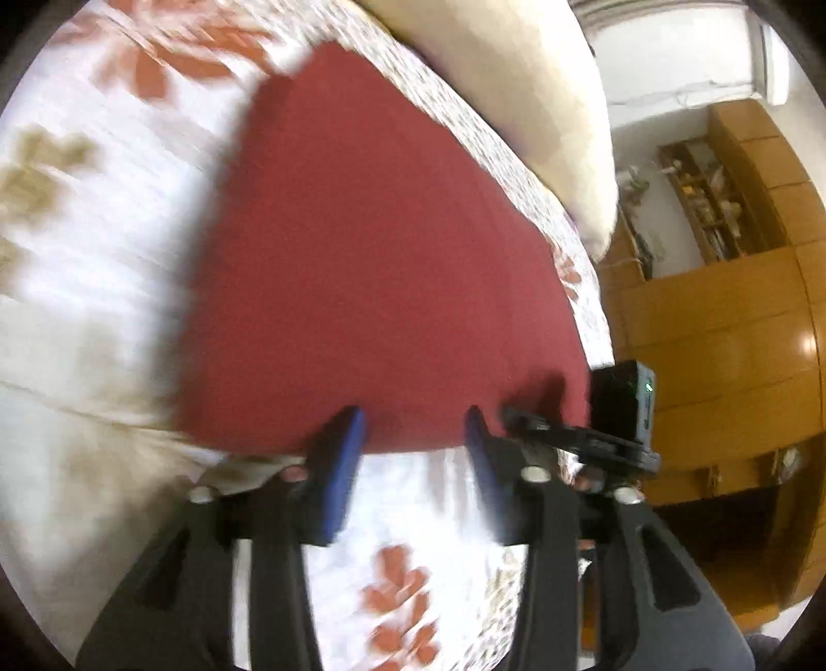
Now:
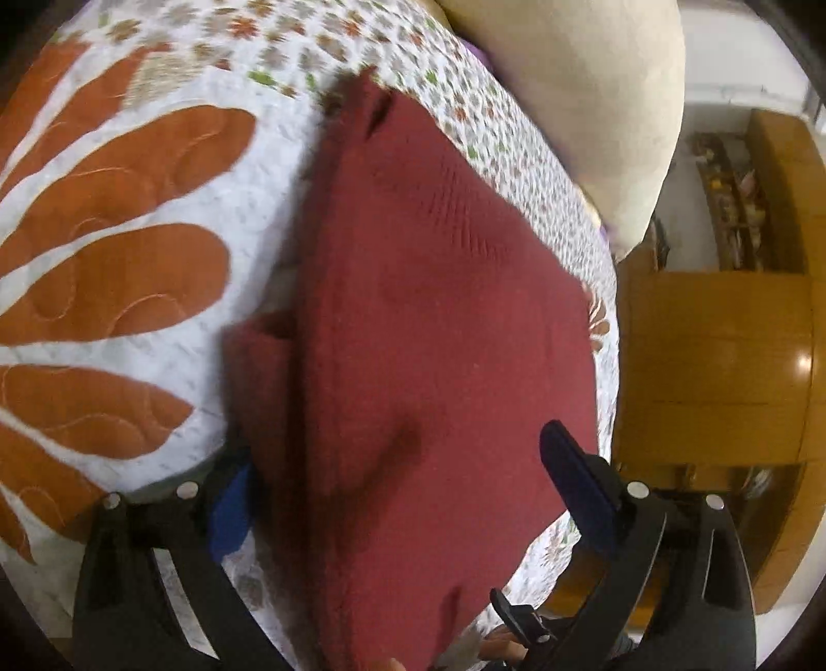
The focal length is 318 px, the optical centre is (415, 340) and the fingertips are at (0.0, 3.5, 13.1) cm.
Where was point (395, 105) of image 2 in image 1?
[347, 55]
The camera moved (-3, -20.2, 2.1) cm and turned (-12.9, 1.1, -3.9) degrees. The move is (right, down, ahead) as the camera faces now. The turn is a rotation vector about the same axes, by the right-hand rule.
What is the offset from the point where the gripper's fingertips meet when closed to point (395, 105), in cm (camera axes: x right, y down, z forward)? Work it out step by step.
Match in image 1: (347, 55)
Lens distortion: too large to triangulate
Depth by eye: about 11.6 cm
Right of the camera: about -0.9 cm
Down from the camera: about -10.7 cm
Offset = (right, down, depth) - fingertips = (-0.9, -10.7, 11.6) - (0.0, 3.5, 13.1) = (-0.9, -14.2, -1.5) cm
Would the fingertips close on that exact spot? no
